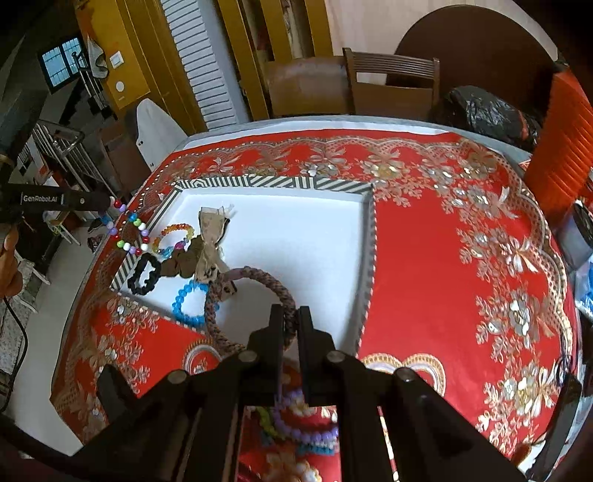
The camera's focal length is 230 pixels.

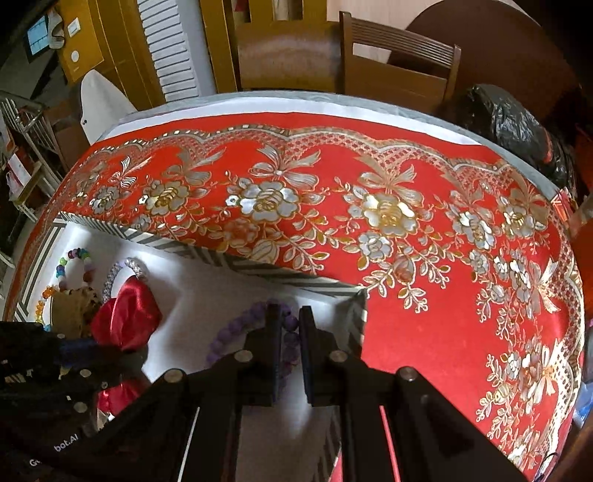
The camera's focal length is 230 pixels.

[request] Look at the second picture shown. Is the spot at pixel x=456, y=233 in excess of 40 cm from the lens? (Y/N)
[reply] N
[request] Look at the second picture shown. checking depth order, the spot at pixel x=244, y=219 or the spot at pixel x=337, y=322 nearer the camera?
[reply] The spot at pixel x=337, y=322
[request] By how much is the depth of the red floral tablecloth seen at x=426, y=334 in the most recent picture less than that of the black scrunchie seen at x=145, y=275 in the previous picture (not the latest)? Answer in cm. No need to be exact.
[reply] 17 cm
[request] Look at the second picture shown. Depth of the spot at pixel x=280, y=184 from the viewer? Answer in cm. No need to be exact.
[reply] 20 cm
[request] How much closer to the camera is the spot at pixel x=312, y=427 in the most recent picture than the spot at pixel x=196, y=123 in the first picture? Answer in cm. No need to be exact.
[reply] 92 cm
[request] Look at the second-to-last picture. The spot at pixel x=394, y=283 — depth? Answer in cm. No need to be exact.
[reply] 23 cm
